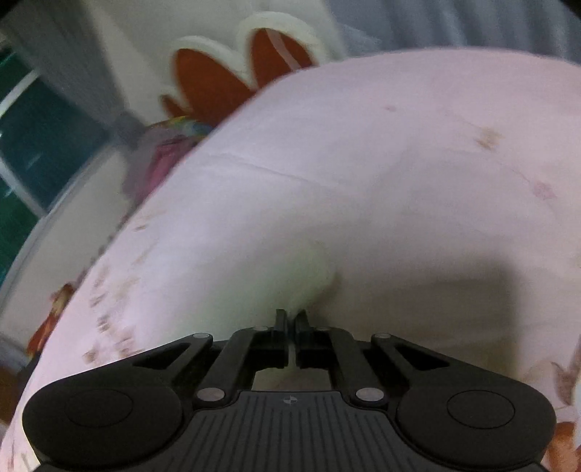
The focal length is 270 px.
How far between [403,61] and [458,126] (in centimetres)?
21.6

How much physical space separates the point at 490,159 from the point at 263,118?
35.8 centimetres

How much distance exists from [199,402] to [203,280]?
0.185 meters

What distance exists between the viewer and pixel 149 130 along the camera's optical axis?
1.275 m

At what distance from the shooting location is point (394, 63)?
31.6 centimetres

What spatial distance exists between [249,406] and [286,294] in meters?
0.105

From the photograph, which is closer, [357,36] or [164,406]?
[164,406]

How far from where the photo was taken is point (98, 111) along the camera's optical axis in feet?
4.106

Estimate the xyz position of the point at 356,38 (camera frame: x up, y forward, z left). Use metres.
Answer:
(0.479, 0.455, -0.148)

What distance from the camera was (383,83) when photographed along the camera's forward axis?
290mm

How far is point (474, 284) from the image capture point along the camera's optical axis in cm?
11.8

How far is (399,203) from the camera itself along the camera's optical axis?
17.4 cm

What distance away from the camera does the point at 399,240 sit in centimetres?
15.8

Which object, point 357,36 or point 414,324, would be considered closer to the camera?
point 414,324

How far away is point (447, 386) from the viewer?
0.054 meters

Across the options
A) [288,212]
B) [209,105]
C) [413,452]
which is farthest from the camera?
[209,105]

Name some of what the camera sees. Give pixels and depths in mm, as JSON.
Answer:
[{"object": "pale shirt fabric", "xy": [304, 279], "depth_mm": 161}]

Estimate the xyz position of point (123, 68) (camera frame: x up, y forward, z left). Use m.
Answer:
(1.255, 1.266, 1.148)
